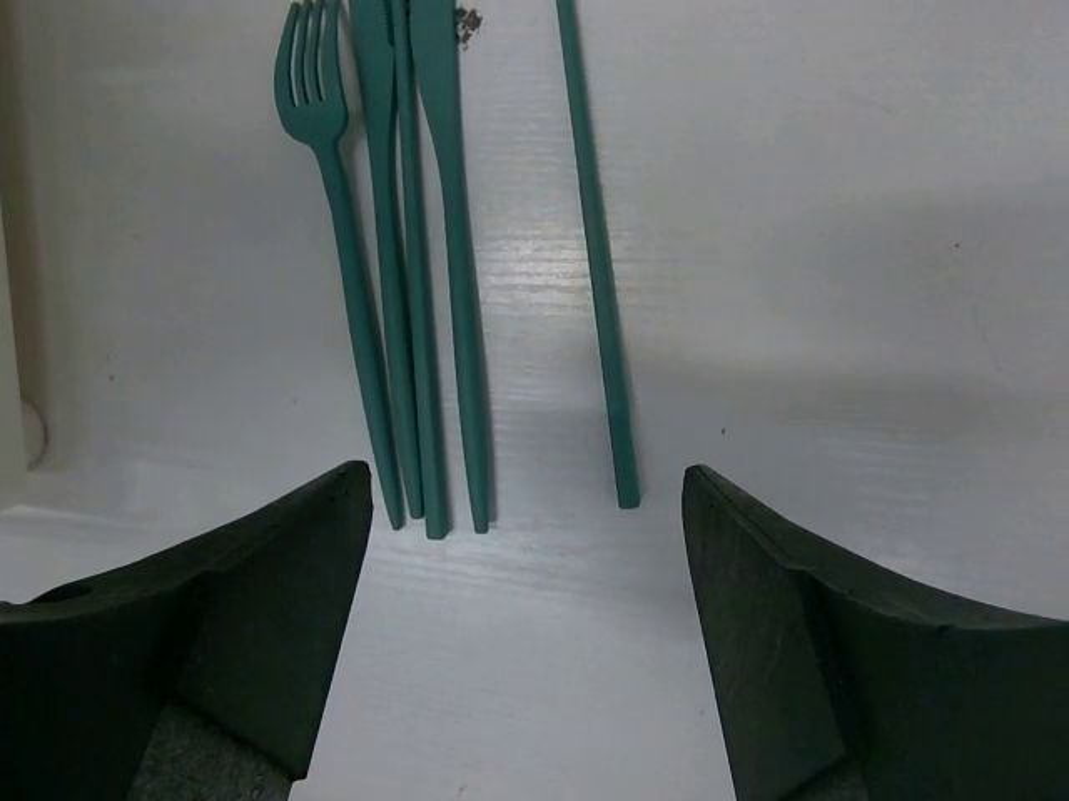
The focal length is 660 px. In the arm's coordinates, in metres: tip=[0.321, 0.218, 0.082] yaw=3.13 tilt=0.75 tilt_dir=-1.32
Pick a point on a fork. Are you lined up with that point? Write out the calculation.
Fork: at (309, 92)
Spot straight below the gripper: (581, 424)
Gap right in the picture ≈ -0.083 m
Gap up in the picture ≈ 0.104 m
Picture right, in the arm's axes = (cos(yaw), sin(yaw)) = (cos(3.13), sin(3.13)) = (-1.000, 0.012)
Picture up, in the arm's axes = (-sin(yaw), cos(yaw)) = (-0.012, -1.000)
Move = gap right * picture right + gap up * picture up = -0.083 * (-1.000, 0.012) + 0.104 * (-0.012, -1.000) = (0.082, -0.105) m
Target = tip + move = (0.321, 0.218) + (0.082, -0.105) = (0.403, 0.113) m
Length of the move = sqrt(0.082^2 + (-0.105)^2) = 0.133 m
Lined up (within 0.02 m)? 0.133 >= 0.02, so no
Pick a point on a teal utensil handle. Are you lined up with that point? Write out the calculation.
Teal utensil handle: at (364, 337)
Spot straight below the gripper: (581, 424)
Gap right in the picture ≈ -0.073 m
Gap up in the picture ≈ 0.027 m
Picture right, in the arm's axes = (cos(yaw), sin(yaw)) = (cos(3.13), sin(3.13)) = (-1.000, 0.012)
Picture up, in the arm's axes = (-sin(yaw), cos(yaw)) = (-0.012, -1.000)
Move = gap right * picture right + gap up * picture up = -0.073 * (-1.000, 0.012) + 0.027 * (-0.012, -1.000) = (0.073, -0.028) m
Target = tip + move = (0.321, 0.218) + (0.073, -0.028) = (0.394, 0.190) m
Length of the move = sqrt(0.073^2 + (-0.028)^2) = 0.078 m
Lined up (within 0.02 m)? 0.078 >= 0.02, so no
